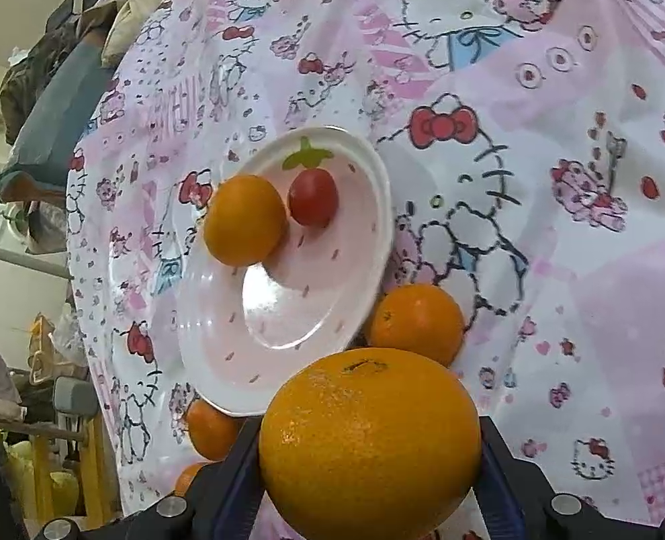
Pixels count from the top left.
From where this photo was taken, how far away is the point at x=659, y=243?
Close to 13.0 centimetres.
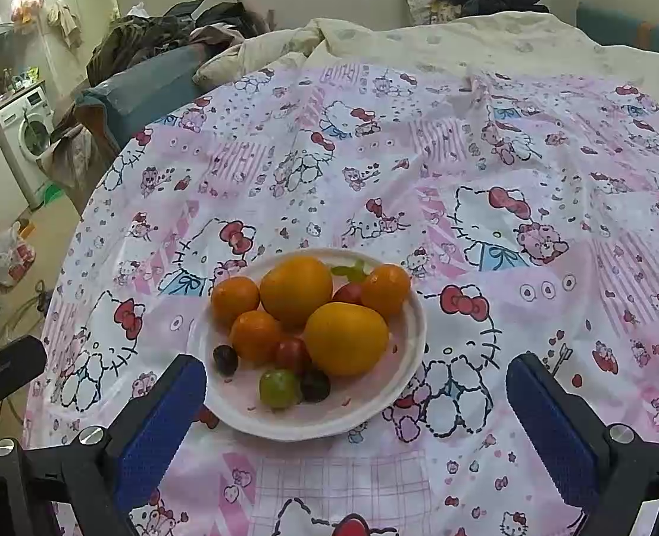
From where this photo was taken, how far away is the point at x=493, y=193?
Close to 38.6 centimetres.
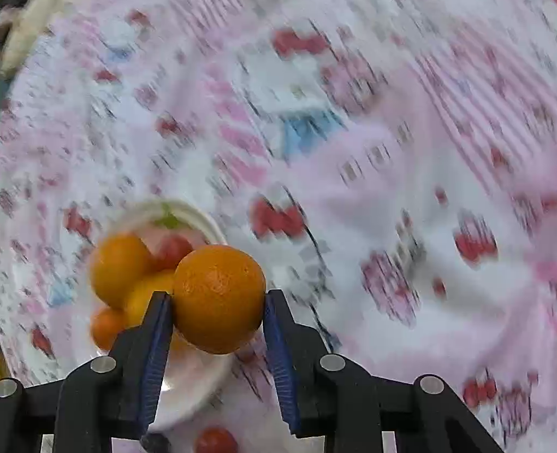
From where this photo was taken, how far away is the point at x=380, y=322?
Close to 19.0 centimetres.
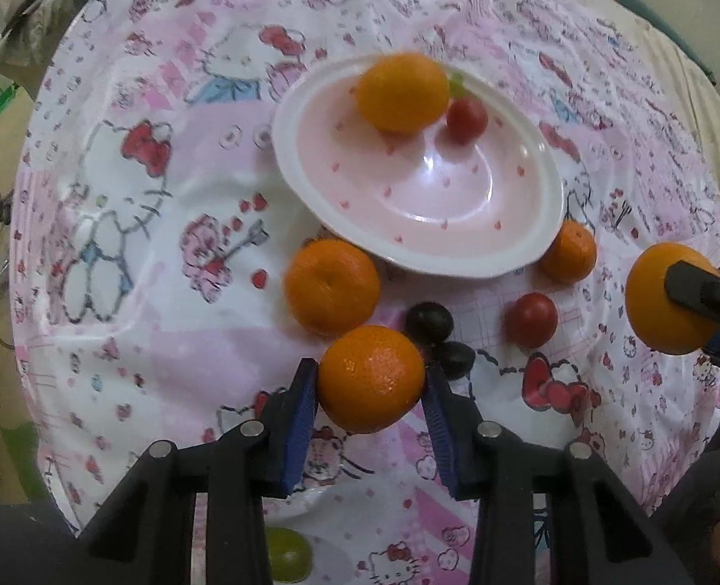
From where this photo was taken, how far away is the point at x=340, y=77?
Close to 19.2 centimetres.
